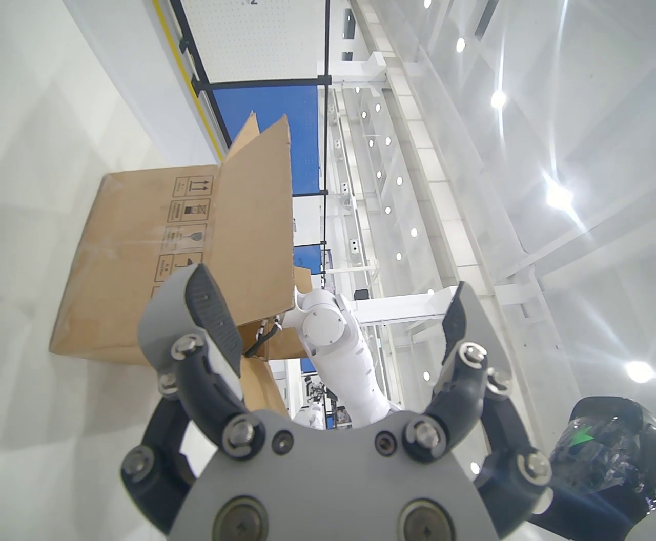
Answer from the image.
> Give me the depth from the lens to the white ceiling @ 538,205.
Maybe 3.81 meters.
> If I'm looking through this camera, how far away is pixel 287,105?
I'd say 2.23 meters.
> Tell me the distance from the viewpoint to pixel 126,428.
Maybe 0.32 meters.
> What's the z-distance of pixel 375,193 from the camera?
I'd estimate 7.53 meters.
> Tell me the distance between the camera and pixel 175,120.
1.67 meters, roughly.
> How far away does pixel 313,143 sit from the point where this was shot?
Estimated at 2.57 meters.
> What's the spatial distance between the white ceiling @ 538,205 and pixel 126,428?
approx 5.16 meters
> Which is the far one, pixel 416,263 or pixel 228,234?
Pixel 416,263 is farther.
